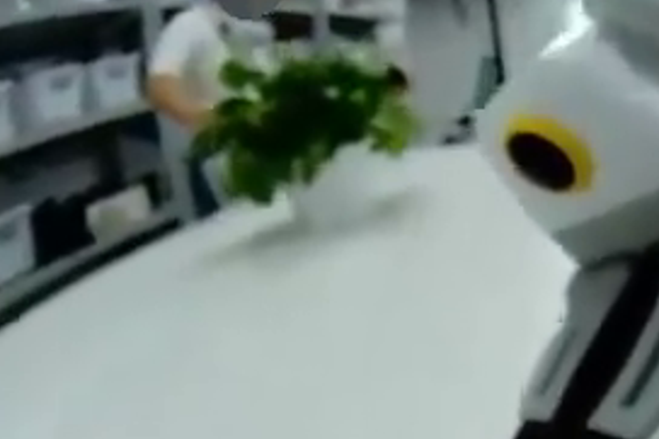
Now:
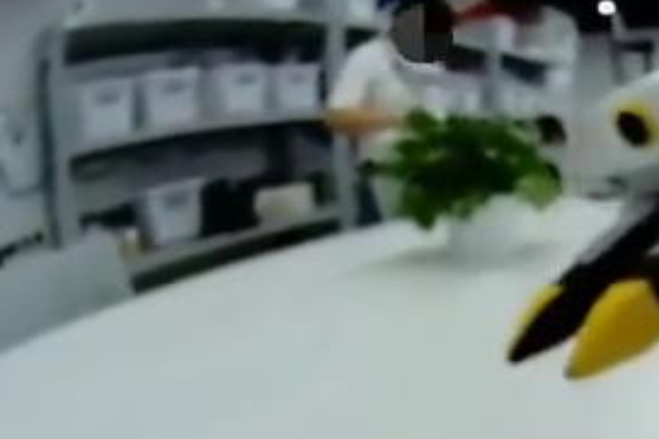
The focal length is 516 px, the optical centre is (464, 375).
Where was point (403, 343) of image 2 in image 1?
[253, 359]
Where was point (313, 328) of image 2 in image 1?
[136, 361]
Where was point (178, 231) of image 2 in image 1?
[12, 267]
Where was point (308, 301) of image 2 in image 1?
[133, 322]
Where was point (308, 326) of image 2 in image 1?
[131, 358]
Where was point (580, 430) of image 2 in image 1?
out of view
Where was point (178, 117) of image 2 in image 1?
out of view
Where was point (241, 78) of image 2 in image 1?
[55, 83]
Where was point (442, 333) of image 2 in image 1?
[304, 333]
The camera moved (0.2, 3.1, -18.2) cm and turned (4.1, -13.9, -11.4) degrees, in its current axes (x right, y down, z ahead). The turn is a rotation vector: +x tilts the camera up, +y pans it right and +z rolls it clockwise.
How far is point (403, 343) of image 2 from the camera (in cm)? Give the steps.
In image 1: (253, 359)
Lens distortion: too large to triangulate
Estimated depth ≈ 61.3 cm
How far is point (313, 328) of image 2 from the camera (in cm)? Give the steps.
In image 1: (136, 361)
Lens distortion: too large to triangulate
Estimated depth ≈ 68.3 cm
